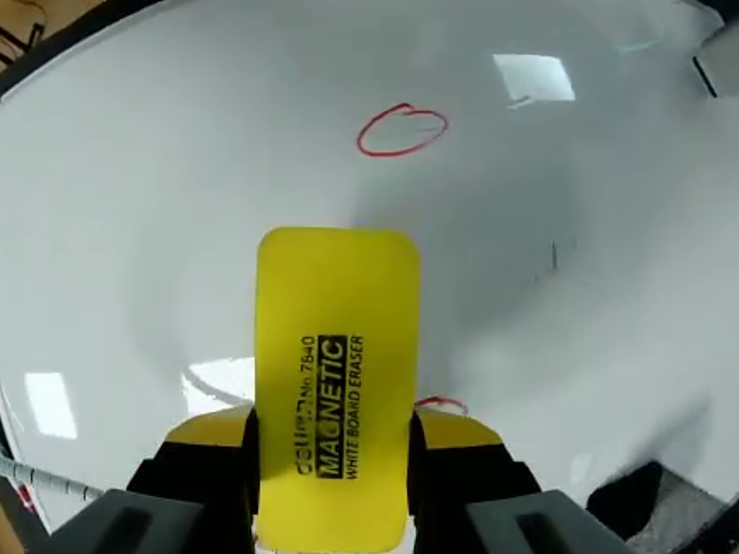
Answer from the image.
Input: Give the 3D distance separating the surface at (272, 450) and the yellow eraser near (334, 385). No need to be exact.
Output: 0.03 m.
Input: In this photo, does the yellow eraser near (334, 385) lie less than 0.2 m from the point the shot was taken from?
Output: Yes.
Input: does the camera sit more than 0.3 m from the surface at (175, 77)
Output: No.
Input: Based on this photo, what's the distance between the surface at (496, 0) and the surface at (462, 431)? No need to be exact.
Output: 0.26 m.
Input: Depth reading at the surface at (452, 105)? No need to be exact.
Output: 0.18 m.
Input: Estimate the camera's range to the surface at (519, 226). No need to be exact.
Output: 0.18 m.
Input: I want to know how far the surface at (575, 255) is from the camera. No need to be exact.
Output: 0.18 m.
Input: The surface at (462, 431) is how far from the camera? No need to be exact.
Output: 0.09 m.
